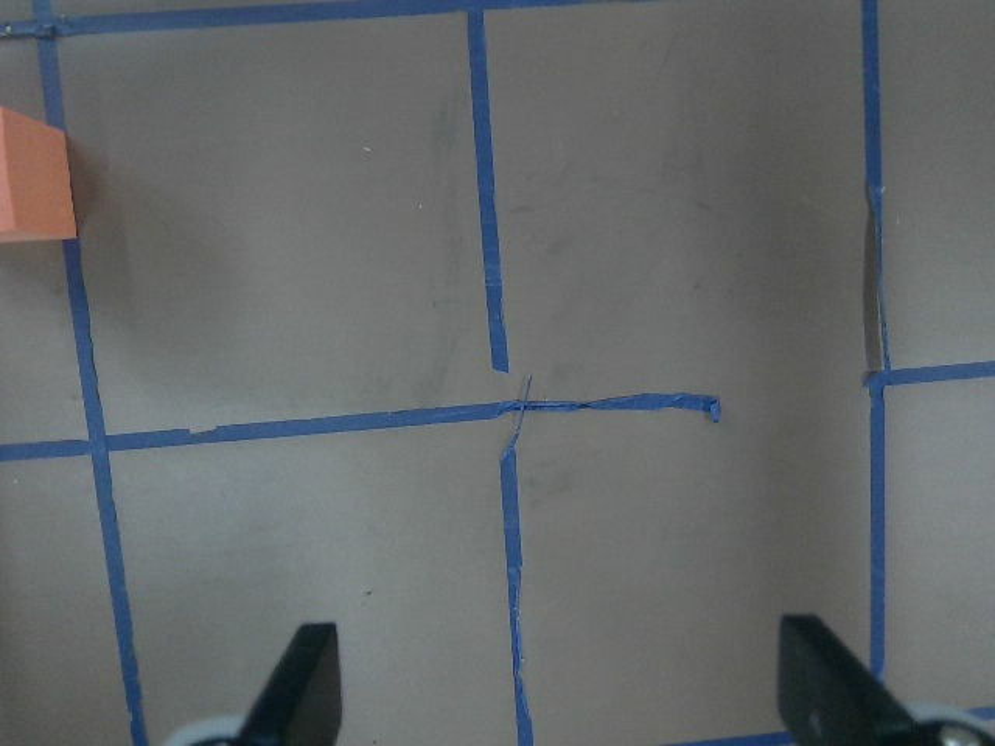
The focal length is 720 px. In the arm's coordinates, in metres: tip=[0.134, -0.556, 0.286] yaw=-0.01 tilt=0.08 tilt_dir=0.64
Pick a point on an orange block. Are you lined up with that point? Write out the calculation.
Orange block: pixel (36, 198)
Where the gripper would land: (493, 444)
Offset right in the image ≈ -0.241 m
Offset up in the image ≈ 0.146 m
Image right, in the arm's axes = (cos(yaw), sin(yaw)) = (cos(-0.01), sin(-0.01)) = (1.000, -0.010)
Image up, in the arm's axes = (-sin(yaw), cos(yaw)) = (0.010, 1.000)
Move = offset right × image right + offset up × image up = -0.241 × (1.000, -0.010) + 0.146 × (0.010, 1.000) = (-0.240, 0.148) m
Target = tip + move = (0.134, -0.556) + (-0.240, 0.148) = (-0.106, -0.408) m
Distance to move = √((-0.240)² + 0.148²) = 0.282 m
Lined up (within 0.02 m)? 0.282 ≥ 0.02, so no
